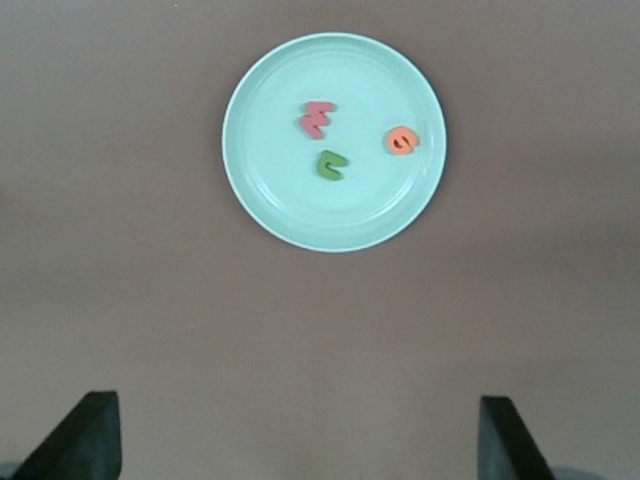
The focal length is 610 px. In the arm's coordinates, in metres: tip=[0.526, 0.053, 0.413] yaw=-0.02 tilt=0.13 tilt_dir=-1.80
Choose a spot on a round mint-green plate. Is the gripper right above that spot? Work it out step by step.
Round mint-green plate: pixel (378, 93)
Spot straight below the gripper: (340, 146)
Offset right in the picture ≈ 0.035 m
Offset up in the picture ≈ 0.049 m
Picture right, in the arm's axes = (cos(yaw), sin(yaw)) = (cos(-0.02), sin(-0.02)) = (1.000, -0.020)
Picture up, in the arm's axes = (-sin(yaw), cos(yaw)) = (0.020, 1.000)
Move = offset right * picture right + offset up * picture up = 0.035 * (1.000, -0.020) + 0.049 * (0.020, 1.000) = (0.036, 0.048) m
Goal = tip + move = (0.526, 0.053) + (0.036, 0.048) = (0.562, 0.101) m
Length of the move = sqrt(0.036^2 + 0.048^2) = 0.060 m
Lined up (within 0.02 m)? 0.060 >= 0.02, so no
